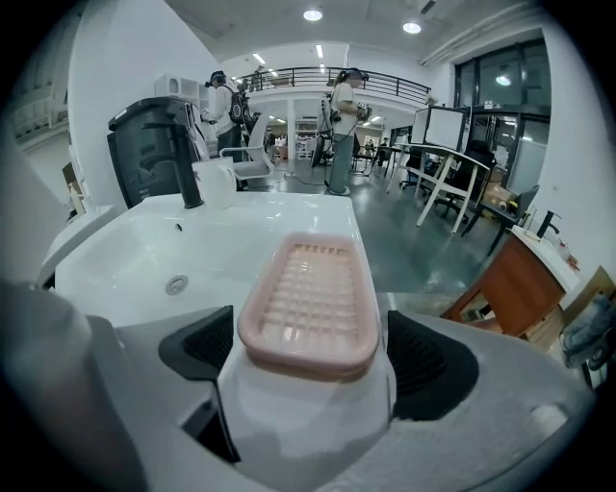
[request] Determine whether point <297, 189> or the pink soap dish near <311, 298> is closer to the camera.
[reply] the pink soap dish near <311, 298>
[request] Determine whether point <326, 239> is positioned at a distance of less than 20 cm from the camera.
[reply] yes
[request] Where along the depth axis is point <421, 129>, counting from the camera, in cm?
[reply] roughly 113.9 cm
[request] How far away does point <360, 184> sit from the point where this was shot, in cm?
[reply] roughly 233.0 cm
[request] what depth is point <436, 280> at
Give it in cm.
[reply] roughly 72.0 cm
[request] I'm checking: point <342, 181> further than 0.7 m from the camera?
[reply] yes
